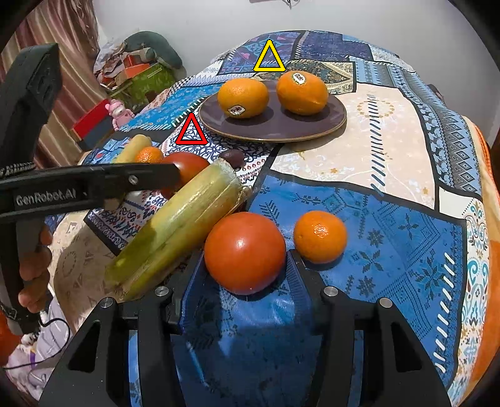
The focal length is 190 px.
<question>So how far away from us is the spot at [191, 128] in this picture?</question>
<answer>24.3 cm</answer>
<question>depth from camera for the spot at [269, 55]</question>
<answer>40.7 cm</answer>
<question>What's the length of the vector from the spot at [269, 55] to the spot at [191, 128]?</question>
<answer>38.0 cm</answer>
